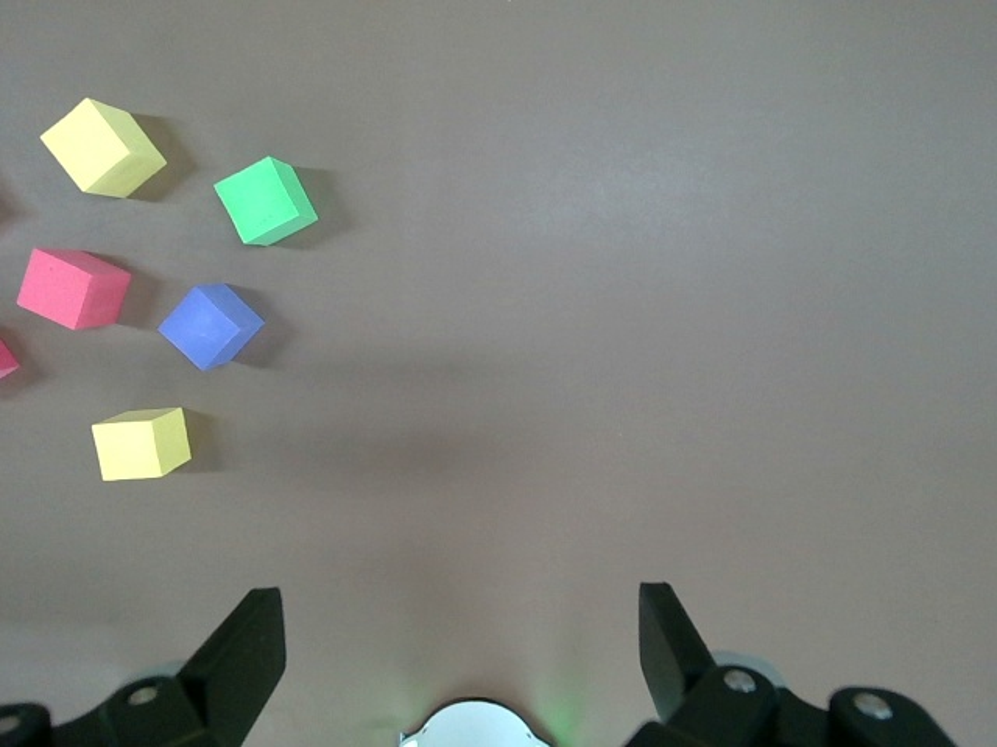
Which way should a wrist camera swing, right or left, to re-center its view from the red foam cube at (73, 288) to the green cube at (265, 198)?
Right.
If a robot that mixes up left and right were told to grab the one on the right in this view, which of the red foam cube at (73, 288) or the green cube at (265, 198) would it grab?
The red foam cube.
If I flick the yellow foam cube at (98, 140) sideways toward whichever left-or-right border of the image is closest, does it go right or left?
Left.
